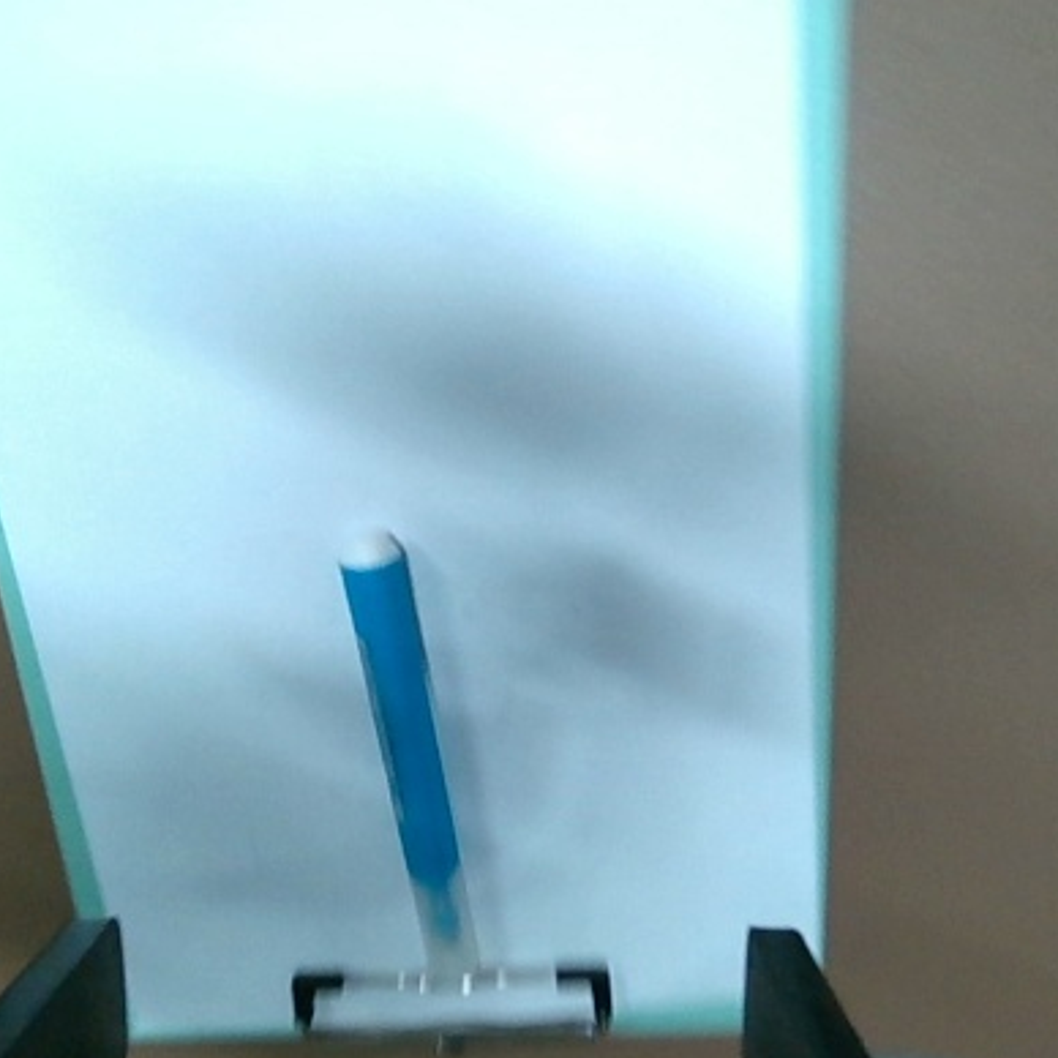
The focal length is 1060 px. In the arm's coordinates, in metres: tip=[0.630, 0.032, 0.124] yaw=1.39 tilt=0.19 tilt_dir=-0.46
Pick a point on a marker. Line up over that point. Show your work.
Marker: at (404, 729)
Spot straight below the gripper: (493, 652)
Error right in the picture ≈ -0.022 m
Error up in the picture ≈ -0.016 m
Picture right, in the arm's axes = (cos(yaw), sin(yaw)) = (cos(1.39), sin(1.39)) = (0.180, 0.984)
Picture up, in the arm's axes = (-sin(yaw), cos(yaw)) = (-0.984, 0.180)
Move = error right * picture right + error up * picture up = -0.022 * (0.180, 0.984) + (-0.016) * (-0.984, 0.180) = (0.012, -0.025) m
Goal = tip + move = (0.630, 0.032) + (0.012, -0.025) = (0.642, 0.007) m
Distance to move = sqrt(0.012^2 + (-0.025)^2) = 0.028 m
Lined up already (within 0.02 m)? 0.028 >= 0.02, so no
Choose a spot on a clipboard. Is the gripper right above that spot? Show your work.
Clipboard: at (454, 323)
Spot straight below the gripper: (493, 652)
Error right in the picture ≈ -0.009 m
Error up in the picture ≈ 0.087 m
Picture right, in the arm's axes = (cos(yaw), sin(yaw)) = (cos(1.39), sin(1.39)) = (0.180, 0.984)
Picture up, in the arm's axes = (-sin(yaw), cos(yaw)) = (-0.984, 0.180)
Move = error right * picture right + error up * picture up = -0.009 * (0.180, 0.984) + 0.087 * (-0.984, 0.180) = (-0.087, 0.007) m
Goal = tip + move = (0.630, 0.032) + (-0.087, 0.007) = (0.543, 0.039) m
Distance to move = sqrt((-0.087)^2 + 0.007^2) = 0.087 m
Lined up (within 0.02 m)? 0.087 >= 0.02, so no
